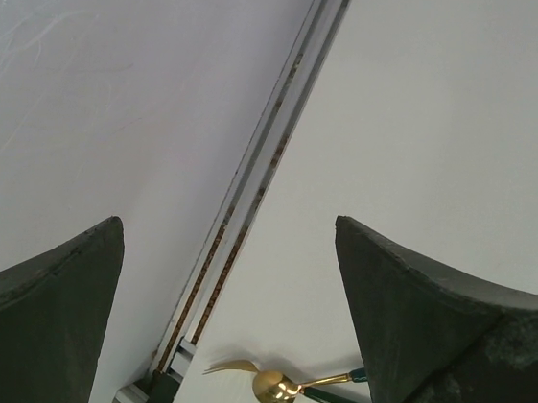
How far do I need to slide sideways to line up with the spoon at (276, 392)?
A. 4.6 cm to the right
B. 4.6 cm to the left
A
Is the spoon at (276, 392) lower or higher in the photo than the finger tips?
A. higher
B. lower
B
